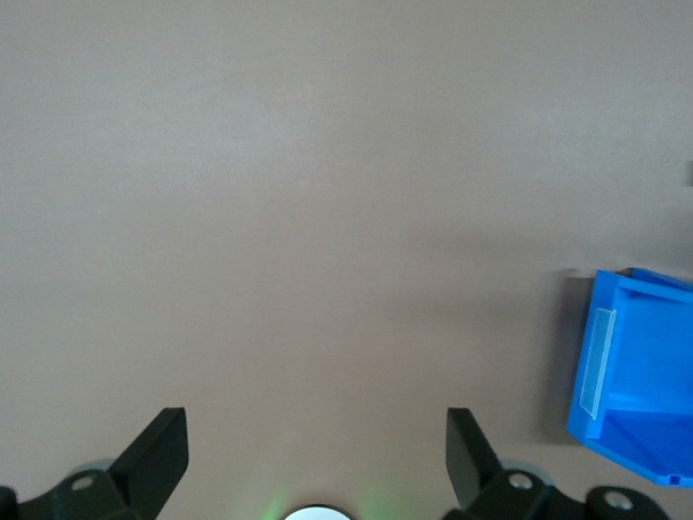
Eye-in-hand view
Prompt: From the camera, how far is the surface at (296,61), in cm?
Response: 59.4 centimeters

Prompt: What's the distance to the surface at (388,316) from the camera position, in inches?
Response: 25.8 inches

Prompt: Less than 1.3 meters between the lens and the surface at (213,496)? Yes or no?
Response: yes

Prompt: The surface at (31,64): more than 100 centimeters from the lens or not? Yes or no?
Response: no

